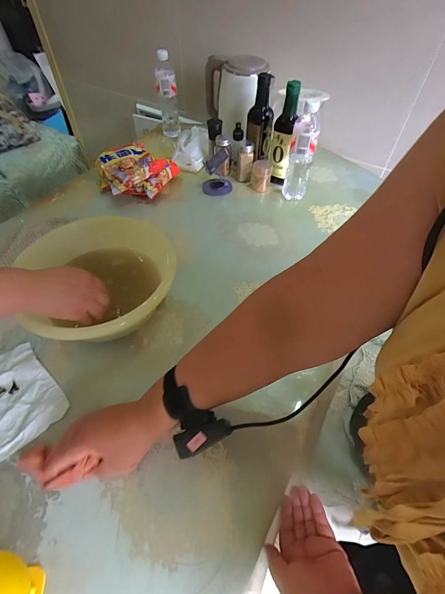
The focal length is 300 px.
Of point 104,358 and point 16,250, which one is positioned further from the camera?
point 16,250

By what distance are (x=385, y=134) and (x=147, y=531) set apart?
4.312 feet

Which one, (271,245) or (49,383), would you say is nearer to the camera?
(49,383)

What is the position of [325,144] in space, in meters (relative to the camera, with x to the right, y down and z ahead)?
(0.359, -0.530, 1.057)

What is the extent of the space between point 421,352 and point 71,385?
513 millimetres

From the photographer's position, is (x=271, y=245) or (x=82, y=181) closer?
(x=271, y=245)

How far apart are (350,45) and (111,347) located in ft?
3.384

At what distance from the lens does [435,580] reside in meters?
0.180

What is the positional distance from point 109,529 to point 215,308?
1.274 feet

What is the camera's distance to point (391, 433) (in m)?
0.229

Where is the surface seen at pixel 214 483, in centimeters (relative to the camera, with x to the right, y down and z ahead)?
(-1.1, 26.6, 43.3)

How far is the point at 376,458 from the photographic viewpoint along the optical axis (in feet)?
0.793

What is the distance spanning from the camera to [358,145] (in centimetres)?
109.1

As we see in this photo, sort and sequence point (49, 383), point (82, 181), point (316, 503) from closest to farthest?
point (316, 503) < point (49, 383) < point (82, 181)

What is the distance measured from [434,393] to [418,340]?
0.113ft

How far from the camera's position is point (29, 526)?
39.9 centimetres

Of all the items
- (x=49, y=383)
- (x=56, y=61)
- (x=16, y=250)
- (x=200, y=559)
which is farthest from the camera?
(x=56, y=61)

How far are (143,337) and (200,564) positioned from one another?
1.155 feet

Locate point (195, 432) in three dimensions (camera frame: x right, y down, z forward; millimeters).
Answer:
(-33, 166, 375)

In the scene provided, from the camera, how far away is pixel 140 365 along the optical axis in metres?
0.552

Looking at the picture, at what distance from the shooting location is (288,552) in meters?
0.405

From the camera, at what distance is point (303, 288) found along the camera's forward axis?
0.976ft

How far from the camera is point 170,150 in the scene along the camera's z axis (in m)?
1.132
